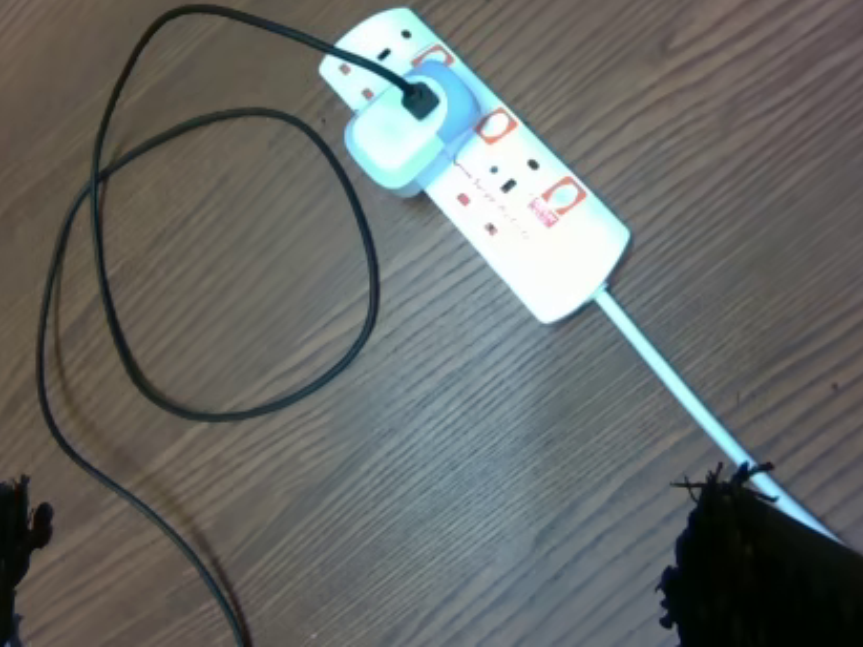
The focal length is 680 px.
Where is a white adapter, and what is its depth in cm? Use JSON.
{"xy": [462, 154], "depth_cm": 37.2}
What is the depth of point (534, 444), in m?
0.37
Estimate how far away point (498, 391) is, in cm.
37.7
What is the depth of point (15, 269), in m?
0.49
